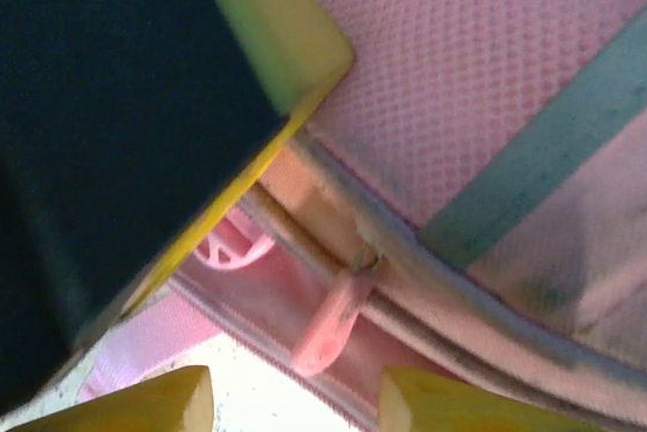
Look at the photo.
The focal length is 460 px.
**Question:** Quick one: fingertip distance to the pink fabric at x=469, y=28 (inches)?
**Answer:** 2.9 in

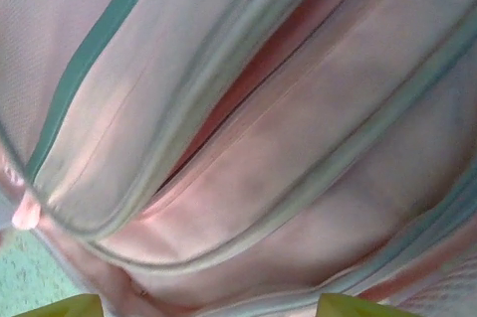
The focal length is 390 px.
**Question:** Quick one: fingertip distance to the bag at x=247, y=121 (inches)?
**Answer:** 2.9 in

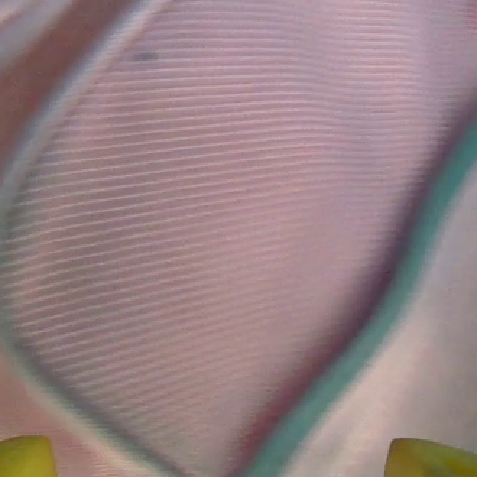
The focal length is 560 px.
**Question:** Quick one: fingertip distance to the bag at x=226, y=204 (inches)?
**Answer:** 2.4 in

